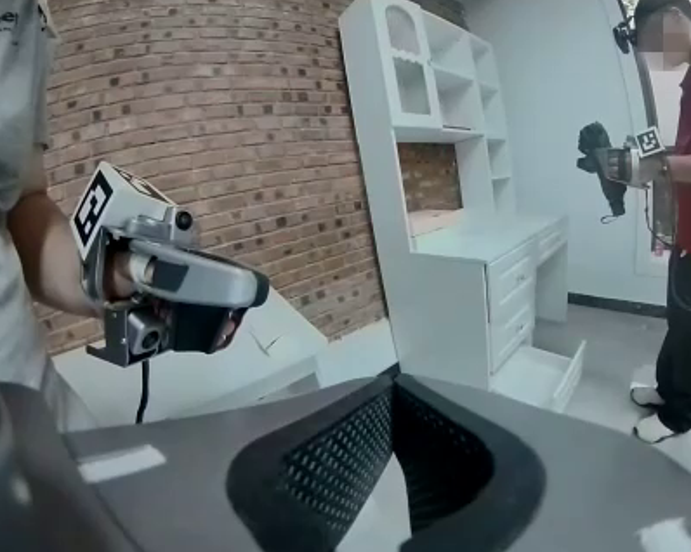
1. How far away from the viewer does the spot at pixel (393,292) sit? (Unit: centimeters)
125.3cm.
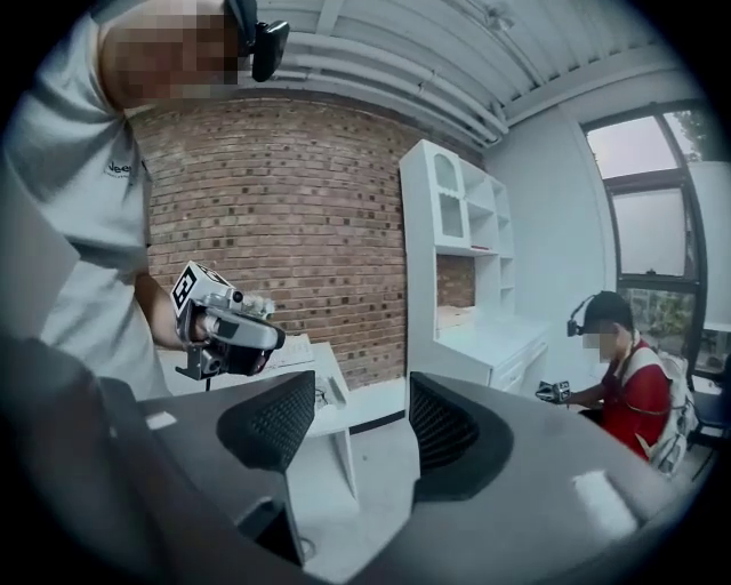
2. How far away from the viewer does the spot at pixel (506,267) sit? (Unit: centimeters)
122.2cm.
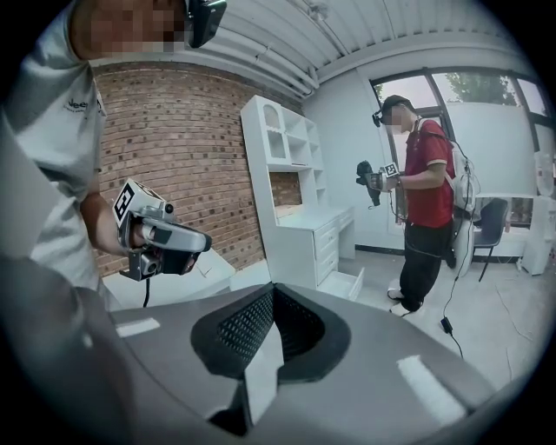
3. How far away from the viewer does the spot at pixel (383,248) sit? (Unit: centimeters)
156.4cm.
